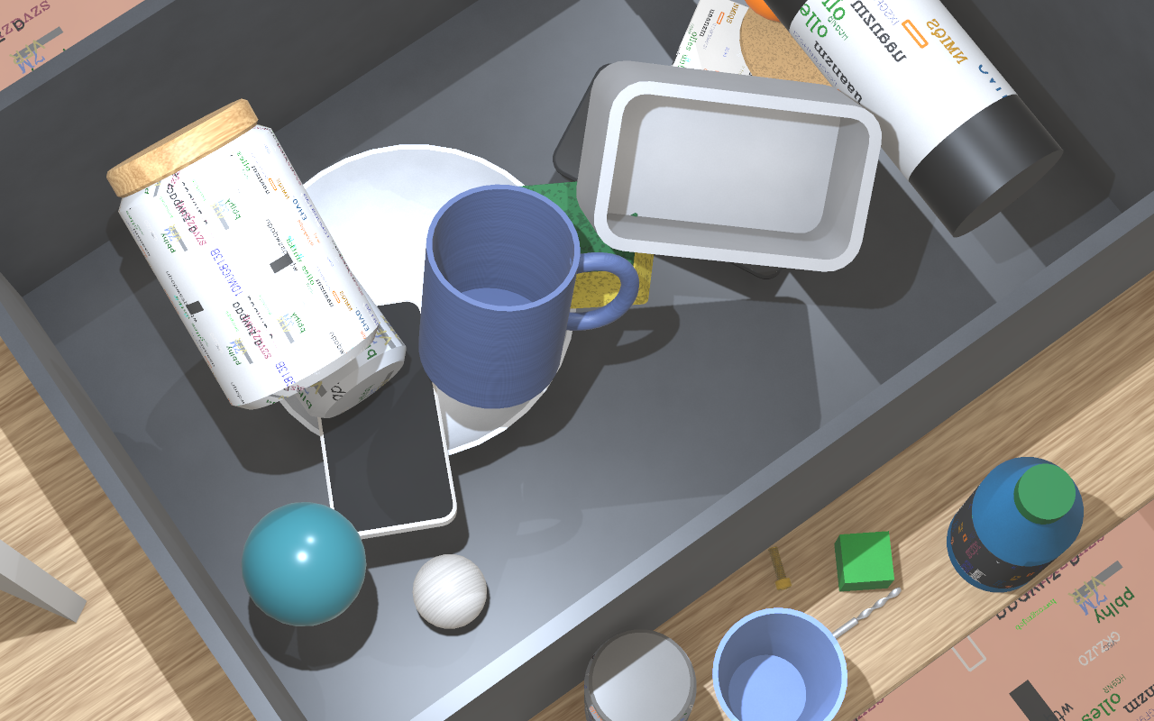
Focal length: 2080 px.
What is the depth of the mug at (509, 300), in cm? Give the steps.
Actual size: about 10.1 cm
Endpoints: (431, 222), (561, 352)
Size in the image = sqrt((561 - 431)^2 + (352 - 222)^2) = 184 px
Depth = focal length * actual size / size in the image = 2080 * 10.1 / 184 = 114.2 cm
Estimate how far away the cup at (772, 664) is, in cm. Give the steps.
Actual size: about 7.1 cm
Endpoints: (713, 664), (845, 664)
Size in the image = 845 - 713 = 132 px
Depth = focal length * actual size / size in the image = 2080 * 7.1 / 132 = 111.9 cm
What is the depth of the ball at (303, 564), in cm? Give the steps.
Actual size: about 6.6 cm
Endpoints: (241, 564), (365, 564)
Size in the image = 365 - 241 = 124 px
Depth = focal length * actual size / size in the image = 2080 * 6.6 / 124 = 110.7 cm
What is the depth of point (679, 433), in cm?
124.7
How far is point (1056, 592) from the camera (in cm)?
215.6
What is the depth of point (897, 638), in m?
1.216
